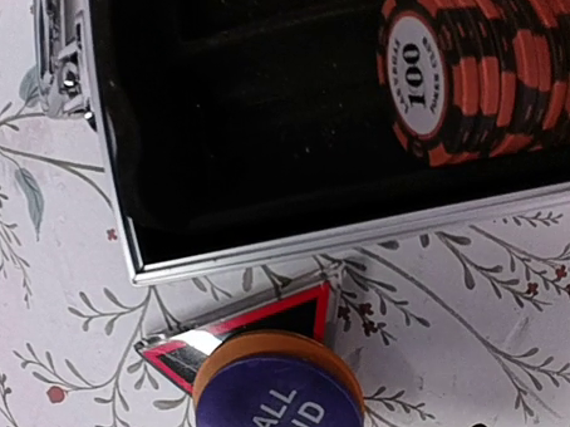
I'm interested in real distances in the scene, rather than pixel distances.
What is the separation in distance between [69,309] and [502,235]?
141 mm

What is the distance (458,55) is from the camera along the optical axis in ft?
0.216

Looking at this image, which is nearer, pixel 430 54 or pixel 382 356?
pixel 430 54

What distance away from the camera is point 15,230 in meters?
0.138

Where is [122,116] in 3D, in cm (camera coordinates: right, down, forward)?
(-3.5, -2.1, 8.6)

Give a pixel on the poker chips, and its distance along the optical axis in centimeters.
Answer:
(532, 55), 6.3 centimeters

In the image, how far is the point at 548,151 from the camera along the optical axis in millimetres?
76

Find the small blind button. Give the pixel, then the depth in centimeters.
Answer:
(279, 426), 10.3 centimeters

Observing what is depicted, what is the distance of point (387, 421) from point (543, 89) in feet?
0.329

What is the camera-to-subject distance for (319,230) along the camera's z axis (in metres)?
0.084

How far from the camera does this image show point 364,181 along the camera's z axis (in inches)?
3.48

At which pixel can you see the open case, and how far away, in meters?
(382, 227), 0.082 meters

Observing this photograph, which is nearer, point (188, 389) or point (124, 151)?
point (124, 151)

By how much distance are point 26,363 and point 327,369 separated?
12.2 cm

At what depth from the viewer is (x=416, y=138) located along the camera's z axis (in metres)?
0.091

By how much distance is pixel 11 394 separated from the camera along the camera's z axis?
14.6cm

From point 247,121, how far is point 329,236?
0.045 meters

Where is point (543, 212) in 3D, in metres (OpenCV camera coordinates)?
(0.071, -0.001, 0.103)

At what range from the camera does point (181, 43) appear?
9.9 centimetres

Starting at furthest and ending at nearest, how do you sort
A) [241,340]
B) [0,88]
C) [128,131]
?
[0,88] > [241,340] > [128,131]
